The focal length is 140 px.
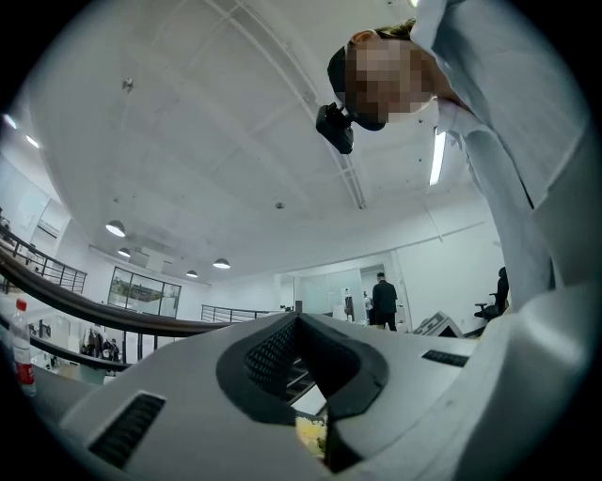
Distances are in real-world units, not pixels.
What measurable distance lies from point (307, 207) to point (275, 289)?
9.187 ft

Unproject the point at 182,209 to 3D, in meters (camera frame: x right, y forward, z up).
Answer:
(-3.408, 3.358, 0.899)

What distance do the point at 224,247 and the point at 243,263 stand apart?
3.793 feet

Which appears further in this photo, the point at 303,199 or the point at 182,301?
the point at 182,301

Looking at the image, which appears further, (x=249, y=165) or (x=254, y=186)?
(x=254, y=186)

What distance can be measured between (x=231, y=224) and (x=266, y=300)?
9.024ft

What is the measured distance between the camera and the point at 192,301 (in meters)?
5.78

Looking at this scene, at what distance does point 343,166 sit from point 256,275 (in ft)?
14.37

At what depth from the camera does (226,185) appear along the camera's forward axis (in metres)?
2.97

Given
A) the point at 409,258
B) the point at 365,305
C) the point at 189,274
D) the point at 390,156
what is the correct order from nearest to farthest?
the point at 390,156 → the point at 409,258 → the point at 365,305 → the point at 189,274

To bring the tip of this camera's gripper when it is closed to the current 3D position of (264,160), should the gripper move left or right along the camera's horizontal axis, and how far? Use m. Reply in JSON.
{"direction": "left", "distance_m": 0.686}

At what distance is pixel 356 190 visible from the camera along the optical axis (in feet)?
9.97

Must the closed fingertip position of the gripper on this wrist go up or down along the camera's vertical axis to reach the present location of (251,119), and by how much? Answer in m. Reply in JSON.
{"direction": "up", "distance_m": 1.980}

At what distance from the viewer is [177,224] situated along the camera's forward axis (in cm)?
380.4

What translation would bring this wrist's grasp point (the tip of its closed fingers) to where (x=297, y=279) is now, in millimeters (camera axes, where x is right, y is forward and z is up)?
(-133, 5631, -1595)

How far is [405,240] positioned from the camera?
2.73 m

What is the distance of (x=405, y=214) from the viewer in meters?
2.88

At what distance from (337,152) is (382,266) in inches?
171.52

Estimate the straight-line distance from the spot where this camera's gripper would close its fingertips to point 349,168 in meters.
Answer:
2.68

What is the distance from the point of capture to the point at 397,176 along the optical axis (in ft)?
8.57

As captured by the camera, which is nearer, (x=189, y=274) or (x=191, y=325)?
(x=191, y=325)

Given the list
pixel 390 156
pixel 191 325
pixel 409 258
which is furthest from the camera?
pixel 409 258

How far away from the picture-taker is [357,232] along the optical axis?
3.38 meters

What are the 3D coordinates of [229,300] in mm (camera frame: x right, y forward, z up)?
(-3047, 5382, -2571)

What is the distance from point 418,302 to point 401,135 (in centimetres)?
328.3

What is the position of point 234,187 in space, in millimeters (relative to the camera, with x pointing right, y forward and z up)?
(-1562, 3061, 1248)

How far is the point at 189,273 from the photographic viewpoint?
5.12 m
